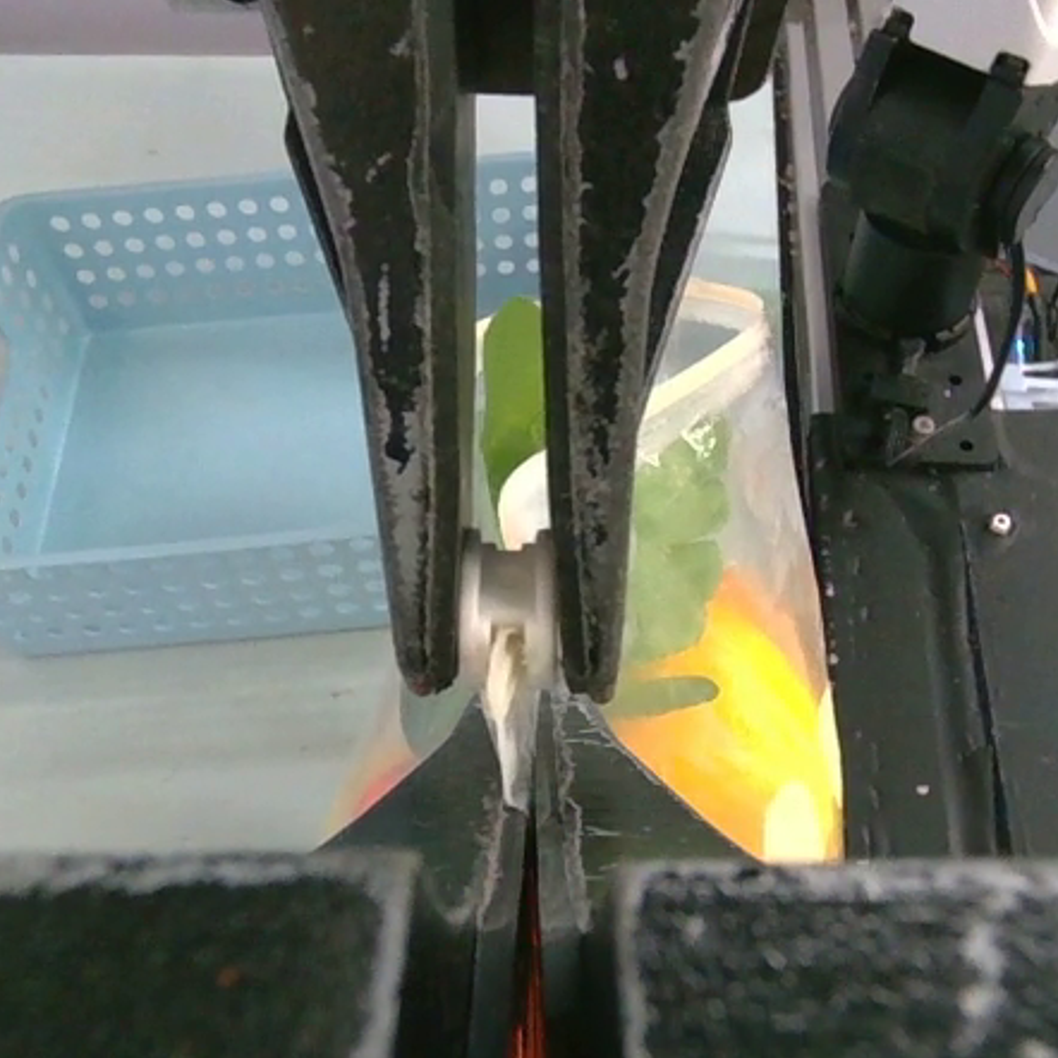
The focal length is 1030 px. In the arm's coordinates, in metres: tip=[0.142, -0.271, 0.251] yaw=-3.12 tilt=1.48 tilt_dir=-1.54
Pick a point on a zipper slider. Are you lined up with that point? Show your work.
Zipper slider: pixel (503, 606)
Spot straight below the gripper: (537, 678)
Error right in the image ≈ 0.001 m
Error up in the image ≈ -0.018 m (measured parallel to the ground, though from here the point appears above the landing spot)
Image right, in the arm's axes = (cos(yaw), sin(yaw)) = (cos(-3.12), sin(-3.12)) = (-1.000, -0.022)
Image up, in the arm's axes = (-sin(yaw), cos(yaw)) = (0.022, -1.000)
Move = error right · image right + error up · image up = 0.001 · (-1.000, -0.022) + (-0.018) · (0.022, -1.000) = (-0.001, 0.018) m
Goal = tip + move = (0.142, -0.271) + (-0.001, 0.018) = (0.141, -0.253) m
Length of the move = √((-0.001)² + 0.018²) = 0.018 m
Lined up (within 0.02 m)? 0.018 < 0.02, so yes
